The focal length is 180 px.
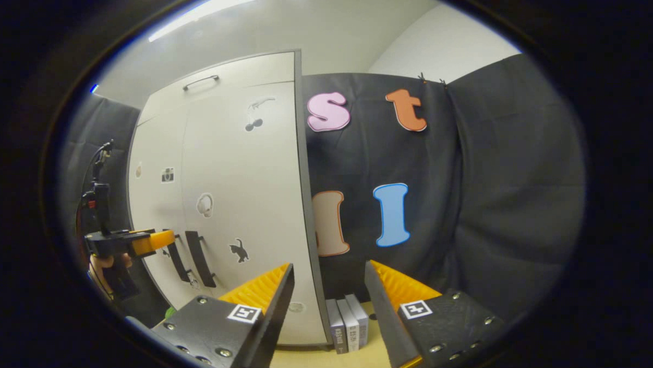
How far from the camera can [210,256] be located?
0.282m

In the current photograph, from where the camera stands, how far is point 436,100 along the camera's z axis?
0.682 m

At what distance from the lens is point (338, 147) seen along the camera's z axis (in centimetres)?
68.8

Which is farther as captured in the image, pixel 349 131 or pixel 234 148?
pixel 349 131

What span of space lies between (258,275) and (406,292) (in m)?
0.316

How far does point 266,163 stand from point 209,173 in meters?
0.127

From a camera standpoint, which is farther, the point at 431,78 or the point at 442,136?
the point at 431,78

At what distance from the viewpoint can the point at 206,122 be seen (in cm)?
30.2

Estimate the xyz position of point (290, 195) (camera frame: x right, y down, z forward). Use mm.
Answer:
(-66, 23, 313)

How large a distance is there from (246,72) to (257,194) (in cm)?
35.5

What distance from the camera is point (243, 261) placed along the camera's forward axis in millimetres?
291

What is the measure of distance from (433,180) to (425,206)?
0.450 ft

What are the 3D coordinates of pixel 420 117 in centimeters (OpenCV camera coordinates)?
(44.4, -36.2, 68.7)

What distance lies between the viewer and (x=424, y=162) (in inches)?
26.69

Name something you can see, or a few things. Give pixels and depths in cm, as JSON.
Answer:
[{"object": "cabinet", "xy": [238, 209], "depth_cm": 29.9}]

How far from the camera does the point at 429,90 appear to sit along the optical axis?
688mm

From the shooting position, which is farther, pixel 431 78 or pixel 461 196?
pixel 431 78

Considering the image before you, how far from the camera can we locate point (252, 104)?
31.7 centimetres
